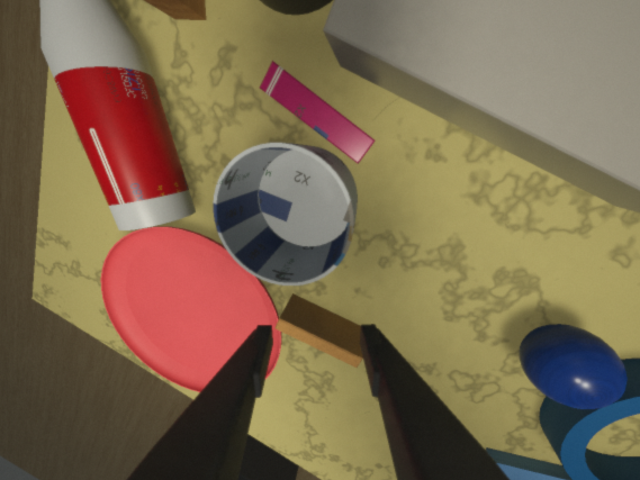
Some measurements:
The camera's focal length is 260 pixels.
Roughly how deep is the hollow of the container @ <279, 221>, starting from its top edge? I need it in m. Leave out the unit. 0.046
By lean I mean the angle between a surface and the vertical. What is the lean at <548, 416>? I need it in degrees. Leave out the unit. 0
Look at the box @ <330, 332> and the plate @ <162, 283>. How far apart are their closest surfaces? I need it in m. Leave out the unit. 0.006
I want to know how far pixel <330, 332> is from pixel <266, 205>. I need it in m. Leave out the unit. 0.093
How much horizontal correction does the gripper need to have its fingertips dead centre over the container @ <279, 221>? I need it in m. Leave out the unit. 0.057
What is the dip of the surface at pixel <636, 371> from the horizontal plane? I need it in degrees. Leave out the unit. 90
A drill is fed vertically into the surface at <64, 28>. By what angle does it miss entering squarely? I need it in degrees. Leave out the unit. 27
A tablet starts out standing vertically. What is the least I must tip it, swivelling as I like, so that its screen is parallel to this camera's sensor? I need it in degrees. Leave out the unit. 67
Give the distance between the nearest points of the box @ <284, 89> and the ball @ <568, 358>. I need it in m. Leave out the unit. 0.140
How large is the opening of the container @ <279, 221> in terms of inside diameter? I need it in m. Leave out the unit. 0.064
